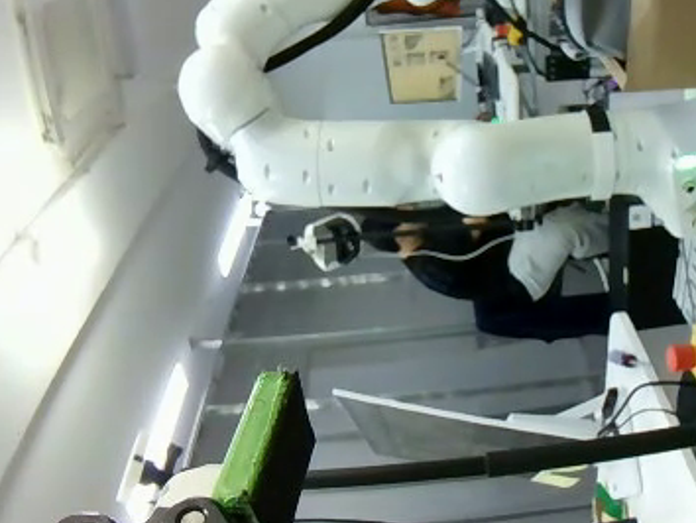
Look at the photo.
Distance of point (99, 464) from the lens? I need it in metres. Round it.
3.0 m
Of point (529, 254) and point (244, 370), is the latter farther from the camera?
yes
What's the camera depth reading for point (177, 254)? I need it in metres. Round it.
4.0 m
Out of point (386, 362) and point (508, 58), which is closer in?
point (508, 58)
Straight-line distance, point (386, 362) to point (529, 254)? I need it in metres. Round it.
1.1 m
how about point (234, 366), is it farther than 9 m from the camera
no
